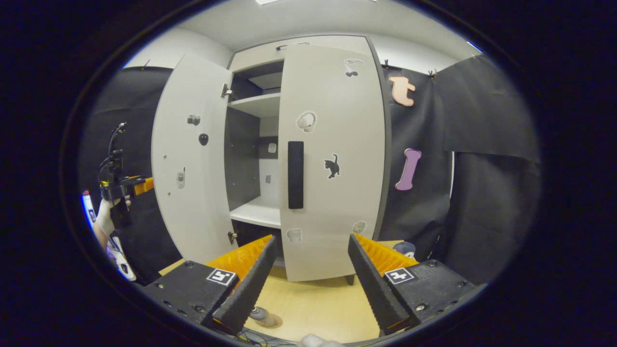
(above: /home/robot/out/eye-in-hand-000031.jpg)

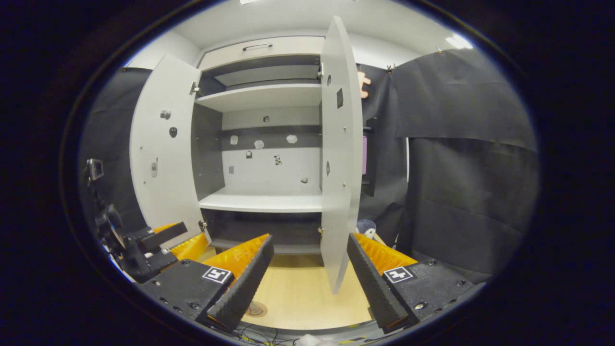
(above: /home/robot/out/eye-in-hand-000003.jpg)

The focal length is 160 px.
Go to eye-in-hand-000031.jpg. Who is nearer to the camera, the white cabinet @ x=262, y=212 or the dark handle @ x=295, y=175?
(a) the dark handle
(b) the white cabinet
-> a
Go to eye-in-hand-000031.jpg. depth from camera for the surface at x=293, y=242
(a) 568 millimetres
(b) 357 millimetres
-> b
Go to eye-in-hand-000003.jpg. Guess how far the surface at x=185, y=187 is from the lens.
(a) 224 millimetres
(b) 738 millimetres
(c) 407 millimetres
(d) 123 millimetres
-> c
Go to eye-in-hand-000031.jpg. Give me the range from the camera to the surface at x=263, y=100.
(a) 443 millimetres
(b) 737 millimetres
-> a
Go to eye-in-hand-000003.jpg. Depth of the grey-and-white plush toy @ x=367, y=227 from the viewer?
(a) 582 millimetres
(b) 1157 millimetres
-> a
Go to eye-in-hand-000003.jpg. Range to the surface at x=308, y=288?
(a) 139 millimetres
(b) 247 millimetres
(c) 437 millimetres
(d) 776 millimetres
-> c
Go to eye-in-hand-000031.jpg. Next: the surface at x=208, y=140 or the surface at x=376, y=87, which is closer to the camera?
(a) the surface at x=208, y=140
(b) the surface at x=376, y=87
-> b
